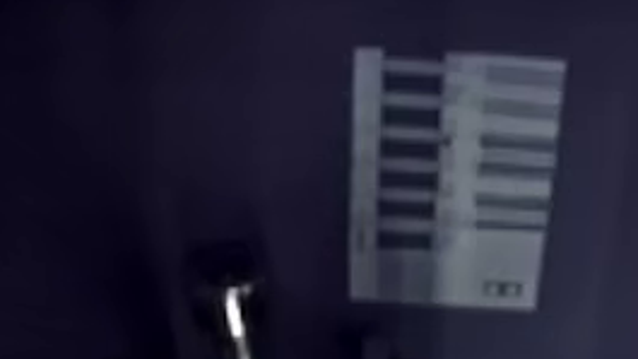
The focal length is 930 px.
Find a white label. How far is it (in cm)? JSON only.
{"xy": [458, 114], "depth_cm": 15.8}
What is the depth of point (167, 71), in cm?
15.5
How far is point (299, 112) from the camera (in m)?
0.16
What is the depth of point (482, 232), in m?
0.17
